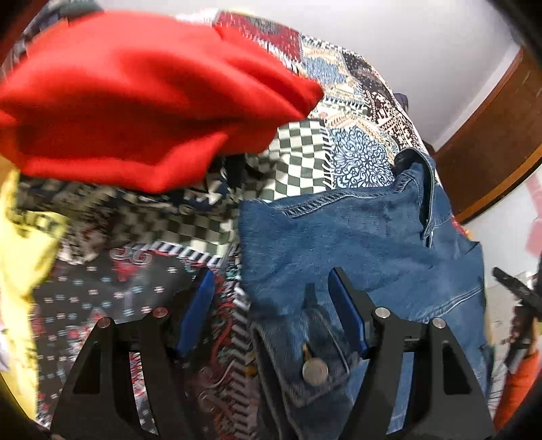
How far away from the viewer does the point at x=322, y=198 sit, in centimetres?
20.3 centimetres

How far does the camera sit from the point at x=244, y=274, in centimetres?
14.3 centimetres

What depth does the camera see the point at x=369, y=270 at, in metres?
0.170 metres

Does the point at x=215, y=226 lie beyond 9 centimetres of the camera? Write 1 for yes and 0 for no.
1

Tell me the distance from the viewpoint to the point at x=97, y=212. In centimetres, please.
18.6 centimetres

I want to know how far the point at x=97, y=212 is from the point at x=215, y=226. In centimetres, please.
15.4 centimetres

